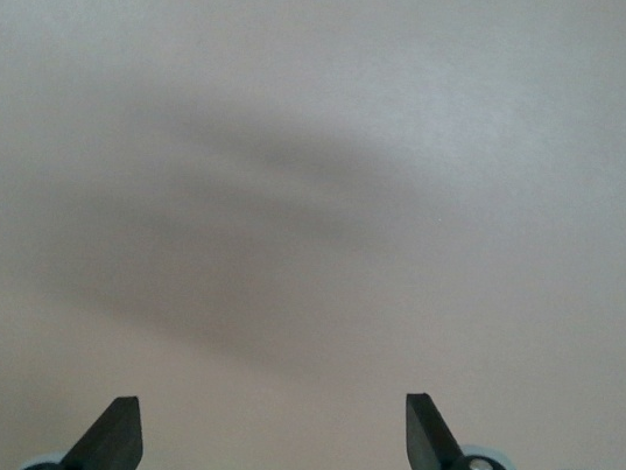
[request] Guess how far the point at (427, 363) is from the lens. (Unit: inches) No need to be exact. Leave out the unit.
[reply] 22
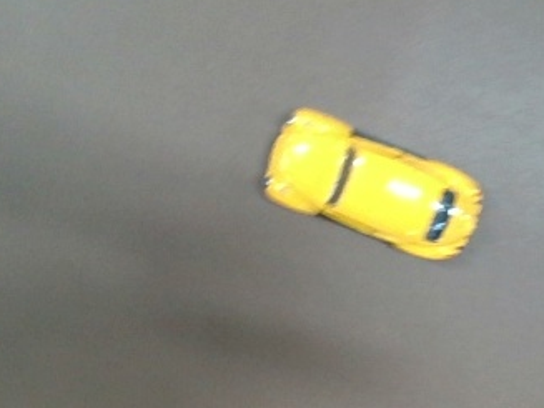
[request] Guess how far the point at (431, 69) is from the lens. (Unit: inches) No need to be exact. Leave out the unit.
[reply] 12
